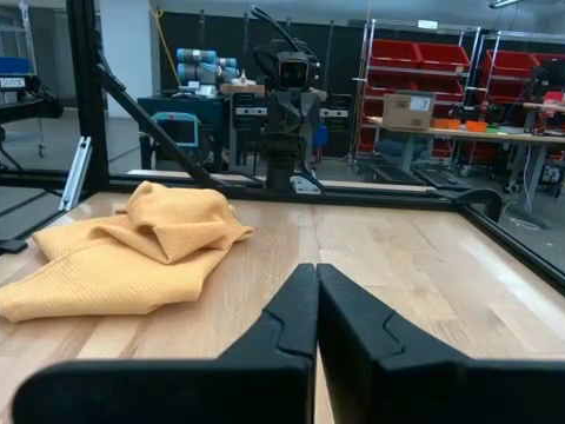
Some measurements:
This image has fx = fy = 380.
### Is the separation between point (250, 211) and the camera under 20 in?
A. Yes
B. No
B.

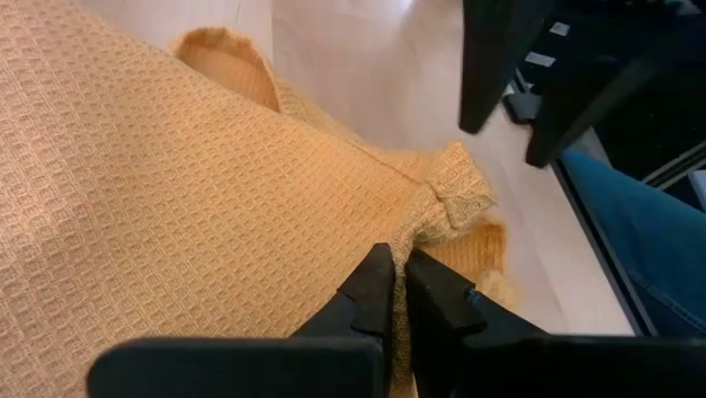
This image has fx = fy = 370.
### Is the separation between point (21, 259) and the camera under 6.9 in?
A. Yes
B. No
A.

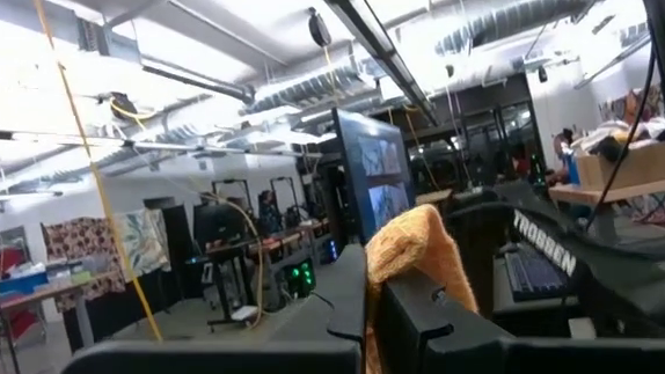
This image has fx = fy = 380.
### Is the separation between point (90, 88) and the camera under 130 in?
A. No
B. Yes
A.

